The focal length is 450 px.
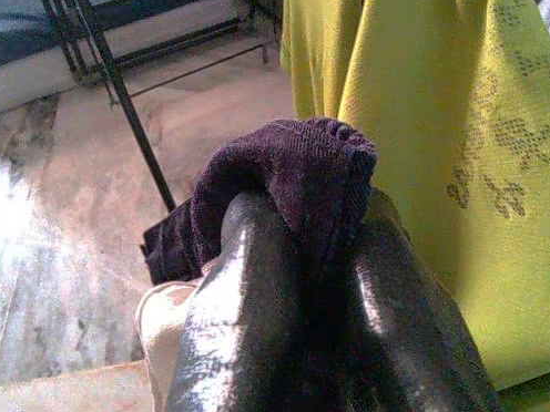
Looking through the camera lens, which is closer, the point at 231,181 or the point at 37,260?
the point at 231,181

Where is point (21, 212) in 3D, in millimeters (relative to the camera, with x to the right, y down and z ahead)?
(-566, 14, 1008)

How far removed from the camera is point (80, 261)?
927 mm

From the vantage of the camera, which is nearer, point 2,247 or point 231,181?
point 231,181

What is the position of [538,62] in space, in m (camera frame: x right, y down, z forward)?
(0.081, -0.044, 0.135)

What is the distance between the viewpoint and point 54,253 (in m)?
0.94

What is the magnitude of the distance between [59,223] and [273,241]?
1033 mm

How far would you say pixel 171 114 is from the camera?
118.5 centimetres

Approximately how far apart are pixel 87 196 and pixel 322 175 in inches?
41.57

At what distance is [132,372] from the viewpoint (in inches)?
31.45

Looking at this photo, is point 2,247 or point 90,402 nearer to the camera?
point 90,402

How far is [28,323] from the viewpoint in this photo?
85.6 centimetres

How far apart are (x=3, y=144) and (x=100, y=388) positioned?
70.2 centimetres

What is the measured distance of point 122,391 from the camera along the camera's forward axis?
78.3 cm

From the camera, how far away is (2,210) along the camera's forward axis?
3.315 feet

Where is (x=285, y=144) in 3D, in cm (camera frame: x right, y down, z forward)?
(0.2, -0.9, 6.9)

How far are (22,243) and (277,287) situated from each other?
104.8 centimetres

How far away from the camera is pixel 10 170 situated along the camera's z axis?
1.08m

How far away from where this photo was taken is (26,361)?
81.8 centimetres

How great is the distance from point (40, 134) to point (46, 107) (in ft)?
0.34

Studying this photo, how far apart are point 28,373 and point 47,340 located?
6.0 cm

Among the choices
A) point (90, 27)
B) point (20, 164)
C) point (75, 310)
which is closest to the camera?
point (90, 27)

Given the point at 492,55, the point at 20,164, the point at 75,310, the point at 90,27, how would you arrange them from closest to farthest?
the point at 492,55, the point at 90,27, the point at 75,310, the point at 20,164
